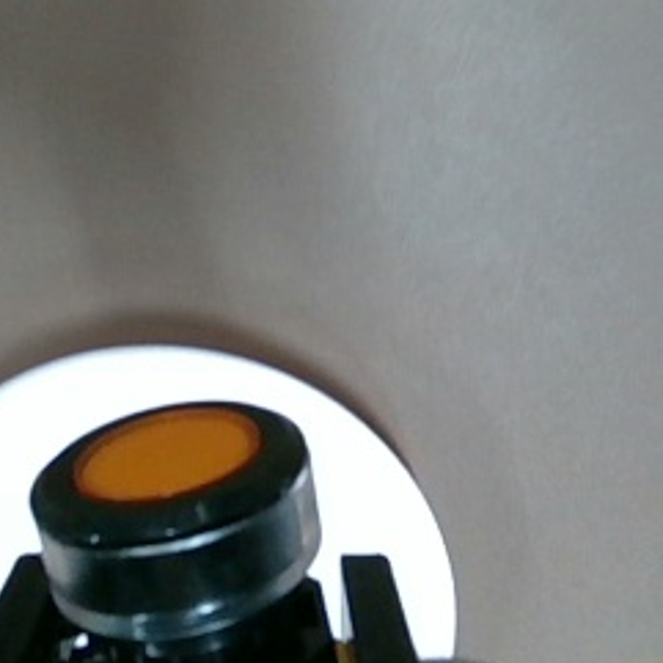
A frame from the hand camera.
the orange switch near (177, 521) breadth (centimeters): 3
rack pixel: no rack in view
